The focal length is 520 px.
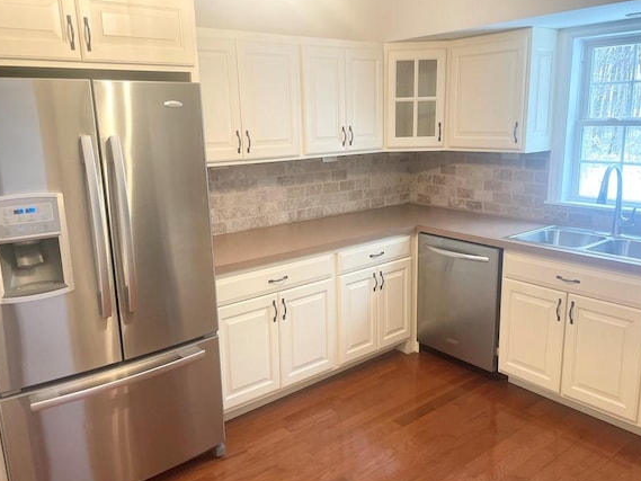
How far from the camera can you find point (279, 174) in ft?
10.8

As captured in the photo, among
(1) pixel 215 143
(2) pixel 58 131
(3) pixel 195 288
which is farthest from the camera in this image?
(1) pixel 215 143

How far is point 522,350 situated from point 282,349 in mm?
1334

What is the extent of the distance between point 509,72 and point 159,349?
2.41 meters

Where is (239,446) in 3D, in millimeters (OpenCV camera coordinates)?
(-400, 1018, 2551)

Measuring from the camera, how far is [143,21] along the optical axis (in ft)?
6.70

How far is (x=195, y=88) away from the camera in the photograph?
6.86ft

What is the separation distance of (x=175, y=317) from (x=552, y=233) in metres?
2.21

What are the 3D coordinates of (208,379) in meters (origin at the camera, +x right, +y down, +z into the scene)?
(-0.51, 0.63, 2.36)

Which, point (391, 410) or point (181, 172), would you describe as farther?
point (391, 410)

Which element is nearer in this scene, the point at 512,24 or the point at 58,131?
the point at 58,131

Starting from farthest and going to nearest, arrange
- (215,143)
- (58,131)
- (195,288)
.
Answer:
(215,143), (195,288), (58,131)

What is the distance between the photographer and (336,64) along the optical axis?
10.1 ft

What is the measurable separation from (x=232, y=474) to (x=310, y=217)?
169 centimetres

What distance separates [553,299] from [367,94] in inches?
64.9

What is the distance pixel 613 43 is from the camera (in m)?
2.89

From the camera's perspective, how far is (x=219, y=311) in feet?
8.17

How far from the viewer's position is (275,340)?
2.74m

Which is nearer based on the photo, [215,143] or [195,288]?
[195,288]

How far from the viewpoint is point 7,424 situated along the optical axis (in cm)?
188

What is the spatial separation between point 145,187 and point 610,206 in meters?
2.55

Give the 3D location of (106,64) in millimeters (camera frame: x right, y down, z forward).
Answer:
(-825, -678, 2012)

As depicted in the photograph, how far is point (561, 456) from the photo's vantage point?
7.84 feet
